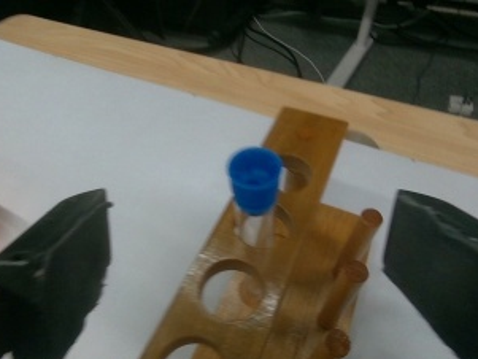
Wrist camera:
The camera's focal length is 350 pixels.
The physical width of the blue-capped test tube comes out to 13mm.
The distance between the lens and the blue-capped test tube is 105mm.
